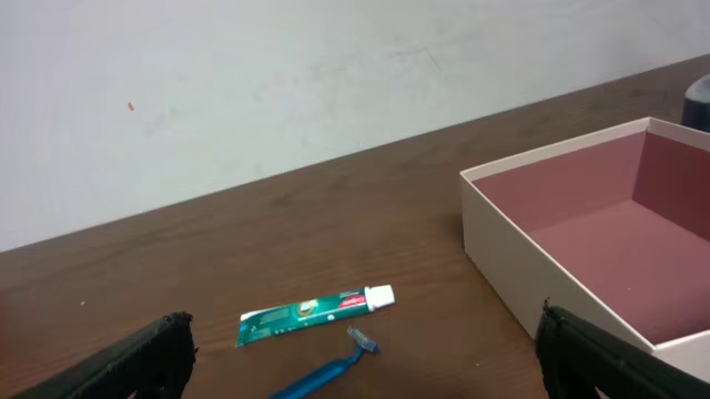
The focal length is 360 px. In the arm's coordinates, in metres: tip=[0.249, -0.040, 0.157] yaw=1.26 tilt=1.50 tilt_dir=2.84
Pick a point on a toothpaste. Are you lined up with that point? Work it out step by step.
Toothpaste: at (264, 323)
Going straight down, the gripper lands: below the picture
Offset right in the picture ≈ -0.114 m
Offset up in the picture ≈ 0.158 m
Picture right, in the arm's axes = (cos(yaw), sin(yaw)) = (cos(1.26), sin(1.26)) = (0.306, 0.952)
Picture up, in the arm's axes = (-sin(yaw), cos(yaw)) = (-0.952, 0.306)
Move = offset right · picture right + offset up · picture up = -0.114 · (0.306, 0.952) + 0.158 · (-0.952, 0.306) = (-0.185, -0.060) m
New position = tip + move = (0.249, -0.040) + (-0.185, -0.060) = (0.064, -0.100) m
Length of the move = √((-0.185)² + (-0.060)²) = 0.194 m
Lined up (within 0.02 m)? 0.194 ≥ 0.02, so no
